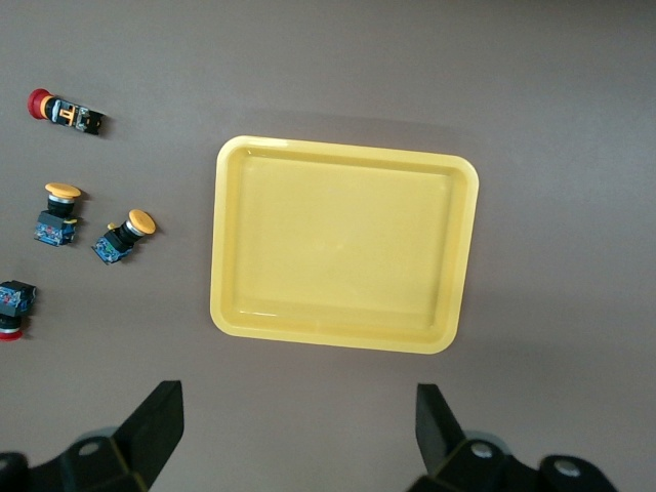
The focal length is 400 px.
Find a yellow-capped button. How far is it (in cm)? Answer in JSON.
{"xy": [141, 220], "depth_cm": 52.2}
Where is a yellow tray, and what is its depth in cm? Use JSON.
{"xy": [342, 241], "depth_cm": 54.3}
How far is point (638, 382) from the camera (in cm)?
56.9
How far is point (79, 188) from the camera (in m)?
0.54
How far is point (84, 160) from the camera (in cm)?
53.2
